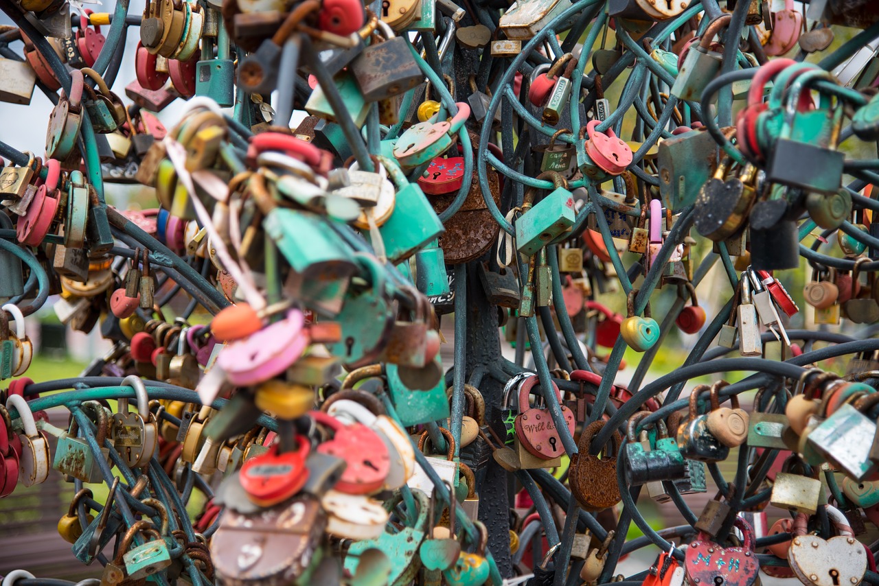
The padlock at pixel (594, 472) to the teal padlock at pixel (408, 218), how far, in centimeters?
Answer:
The distance is about 57.5 centimeters.
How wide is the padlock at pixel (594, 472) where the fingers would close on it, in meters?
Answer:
I'd put it at 0.058 meters.
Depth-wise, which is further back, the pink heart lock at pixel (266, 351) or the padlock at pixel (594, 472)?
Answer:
The padlock, it's more distant.
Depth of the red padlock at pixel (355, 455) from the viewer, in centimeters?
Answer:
Close to 96.6 centimeters.
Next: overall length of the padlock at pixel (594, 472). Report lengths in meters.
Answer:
It's 0.109 meters long.
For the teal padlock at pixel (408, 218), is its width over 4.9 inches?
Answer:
no
